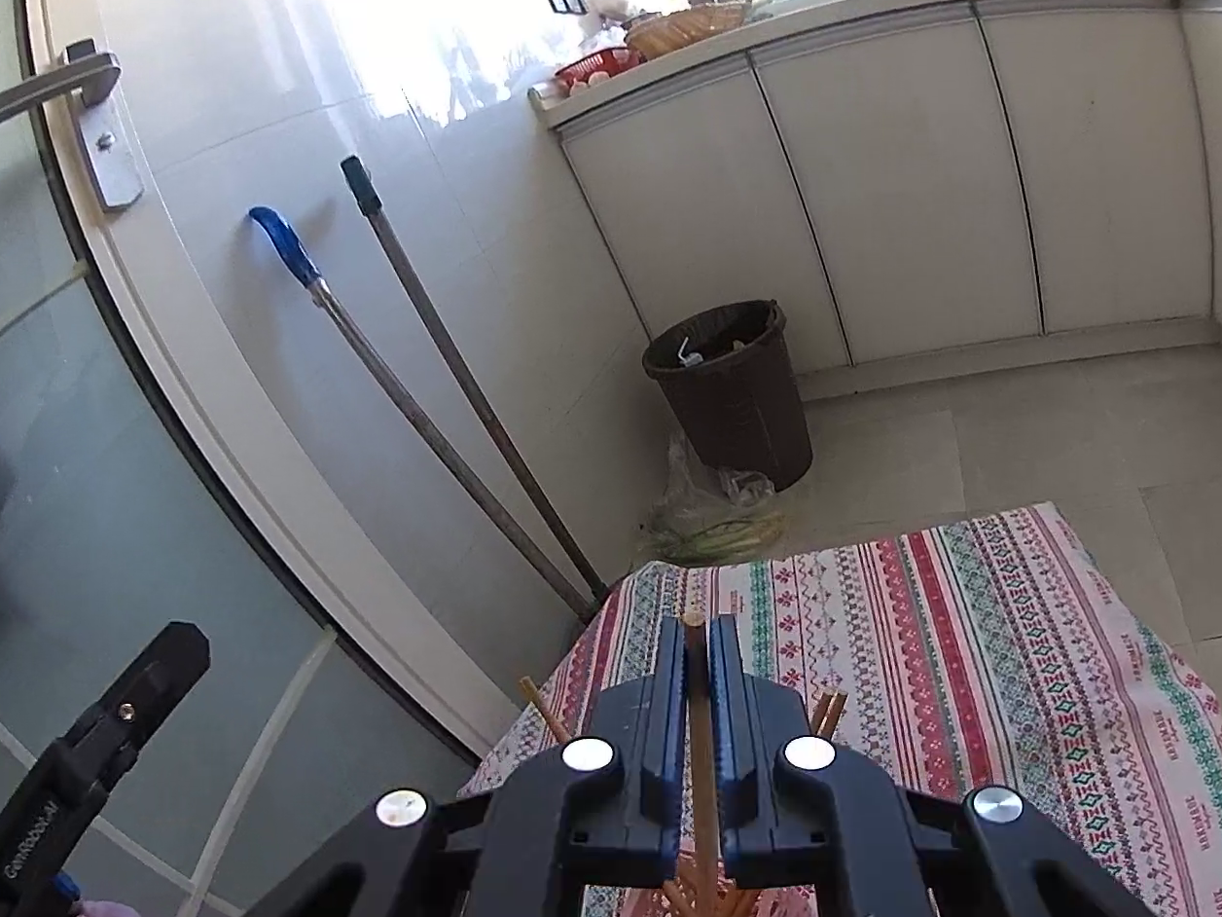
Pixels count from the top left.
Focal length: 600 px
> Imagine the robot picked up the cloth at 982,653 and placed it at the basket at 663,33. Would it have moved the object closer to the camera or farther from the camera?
farther
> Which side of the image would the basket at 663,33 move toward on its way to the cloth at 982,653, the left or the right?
right
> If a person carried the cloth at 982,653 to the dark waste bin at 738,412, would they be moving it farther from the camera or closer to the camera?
farther
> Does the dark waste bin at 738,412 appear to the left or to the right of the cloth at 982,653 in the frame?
left
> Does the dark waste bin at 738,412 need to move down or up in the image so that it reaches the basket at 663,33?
up
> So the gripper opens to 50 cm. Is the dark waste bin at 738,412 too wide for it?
no
